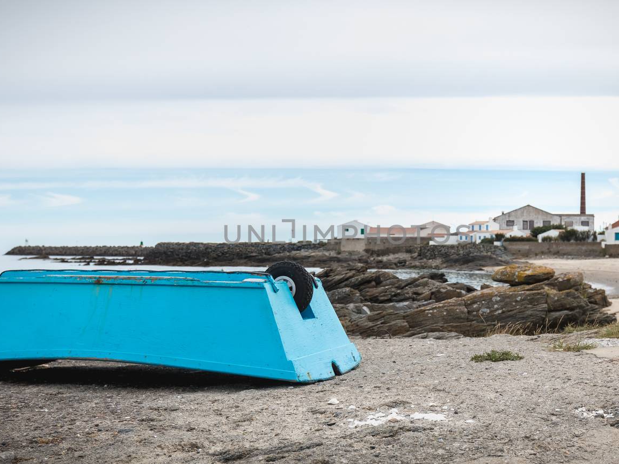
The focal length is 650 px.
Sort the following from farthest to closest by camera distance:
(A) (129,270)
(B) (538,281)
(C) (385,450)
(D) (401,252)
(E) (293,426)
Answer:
1. (D) (401,252)
2. (B) (538,281)
3. (A) (129,270)
4. (E) (293,426)
5. (C) (385,450)

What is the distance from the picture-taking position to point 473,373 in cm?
576

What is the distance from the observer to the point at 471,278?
3755 centimetres

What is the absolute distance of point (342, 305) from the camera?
14036mm

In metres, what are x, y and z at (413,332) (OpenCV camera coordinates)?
(1.69, 1.64, 10.44)

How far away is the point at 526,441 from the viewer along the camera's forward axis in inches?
145

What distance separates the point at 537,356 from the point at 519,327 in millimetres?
3970

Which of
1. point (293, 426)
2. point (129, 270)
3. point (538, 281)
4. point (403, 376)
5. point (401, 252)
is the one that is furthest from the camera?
point (401, 252)

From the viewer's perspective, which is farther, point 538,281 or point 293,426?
point 538,281

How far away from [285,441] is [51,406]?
7.58 feet

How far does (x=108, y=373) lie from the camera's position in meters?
6.95

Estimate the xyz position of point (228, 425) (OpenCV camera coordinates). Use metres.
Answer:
(-0.55, 1.32, 4.45)

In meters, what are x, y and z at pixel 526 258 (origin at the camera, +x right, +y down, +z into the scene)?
(19.67, 2.39, 57.45)

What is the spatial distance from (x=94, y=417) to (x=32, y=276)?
2807 mm

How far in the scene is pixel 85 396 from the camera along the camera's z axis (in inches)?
221

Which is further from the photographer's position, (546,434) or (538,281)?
(538,281)

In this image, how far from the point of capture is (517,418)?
4.17m

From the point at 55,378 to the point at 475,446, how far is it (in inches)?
183

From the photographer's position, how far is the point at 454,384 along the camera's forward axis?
5277mm

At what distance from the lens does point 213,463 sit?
364 centimetres

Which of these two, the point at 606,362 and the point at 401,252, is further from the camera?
the point at 401,252

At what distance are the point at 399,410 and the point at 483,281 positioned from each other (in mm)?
29352

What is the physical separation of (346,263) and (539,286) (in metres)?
43.3
